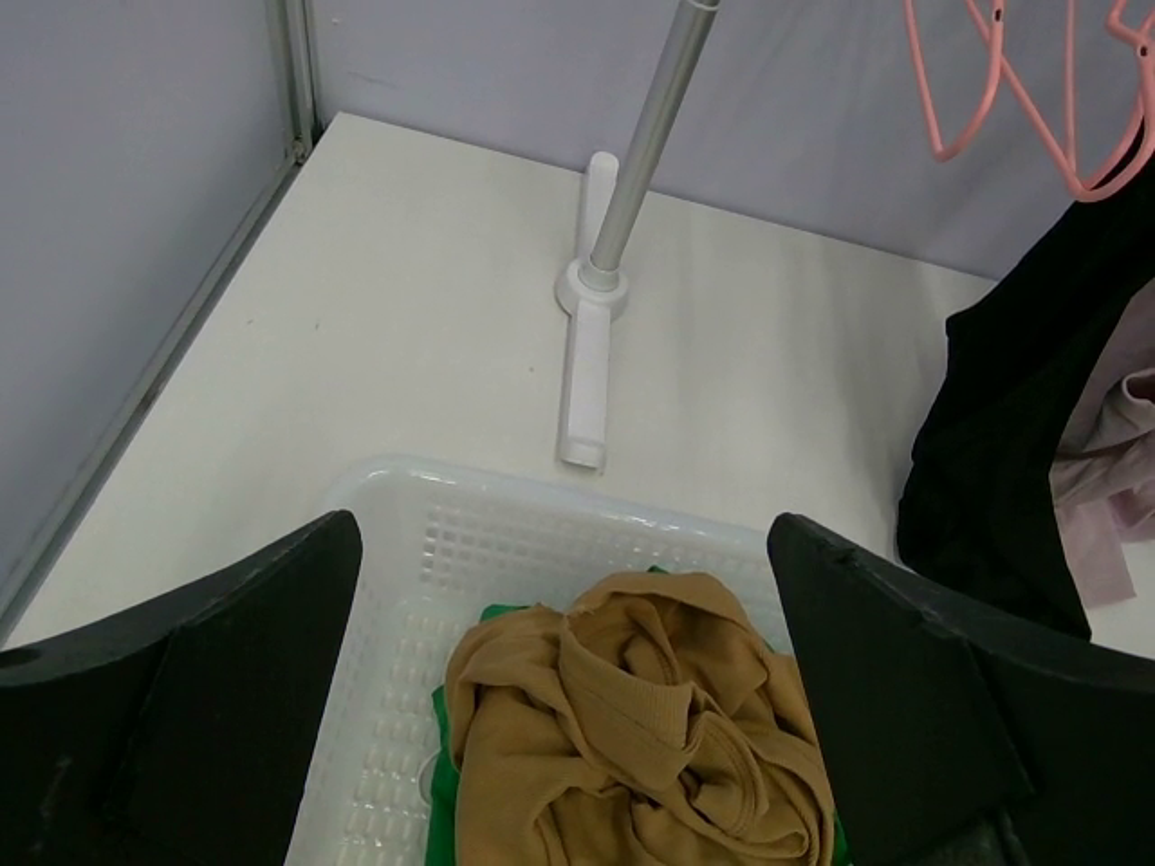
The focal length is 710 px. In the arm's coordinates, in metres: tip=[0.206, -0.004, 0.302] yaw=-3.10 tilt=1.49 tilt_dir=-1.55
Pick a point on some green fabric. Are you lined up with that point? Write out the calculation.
Green fabric: at (443, 792)
Spot straight below the gripper: (487, 744)
Gap right in the picture ≈ -0.016 m
Gap up in the picture ≈ -0.011 m
Picture right, in the arm's axes = (cos(yaw), sin(yaw)) = (cos(-3.10), sin(-3.10)) = (-0.999, -0.042)
Picture up, in the arm's axes = (-sin(yaw), cos(yaw)) = (0.042, -0.999)
Move = gap right × picture right + gap up × picture up = -0.016 × (-0.999, -0.042) + (-0.011) × (0.042, -0.999) = (0.016, 0.012) m
Target = tip + move = (0.206, -0.004) + (0.016, 0.012) = (0.222, 0.008) m
Length of the move = √(0.016² + 0.012²) = 0.02000 m
Lined up (within 0.02 m)? 0.02000 ≥ 0.02, so no
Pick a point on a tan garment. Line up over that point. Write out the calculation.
Tan garment: at (632, 729)
Spot straight below the gripper: (487, 744)
Gap right in the picture ≈ 0.055 m
Gap up in the picture ≈ 0.000 m
Picture right, in the arm's axes = (cos(yaw), sin(yaw)) = (cos(-3.10), sin(-3.10)) = (-0.999, -0.042)
Picture up, in the arm's axes = (-sin(yaw), cos(yaw)) = (0.042, -0.999)
Move = gap right × picture right + gap up × picture up = 0.055 × (-0.999, -0.042) + 0.000 × (0.042, -0.999) = (-0.055, -0.002) m
Target = tip + move = (0.206, -0.004) + (-0.055, -0.002) = (0.151, -0.006) m
Length of the move = √((-0.055)² + (-0.002)²) = 0.055 m
Lined up to begin with (within 0.02 m)? 0.055 ≥ 0.02, so no
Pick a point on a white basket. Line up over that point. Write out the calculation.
White basket: at (459, 540)
Spot straight below the gripper: (487, 744)
Gap right in the picture ≈ -0.022 m
Gap up in the picture ≈ 0.115 m
Picture right, in the arm's axes = (cos(yaw), sin(yaw)) = (cos(-3.10), sin(-3.10)) = (-0.999, -0.042)
Picture up, in the arm's axes = (-sin(yaw), cos(yaw)) = (0.042, -0.999)
Move = gap right × picture right + gap up × picture up = -0.022 × (-0.999, -0.042) + 0.115 × (0.042, -0.999) = (0.027, -0.114) m
Target = tip + move = (0.206, -0.004) + (0.027, -0.114) = (0.233, -0.118) m
Length of the move = √(0.027² + (-0.114)²) = 0.117 m
Lined up to begin with (within 0.02 m)? 0.117 ≥ 0.02, so no
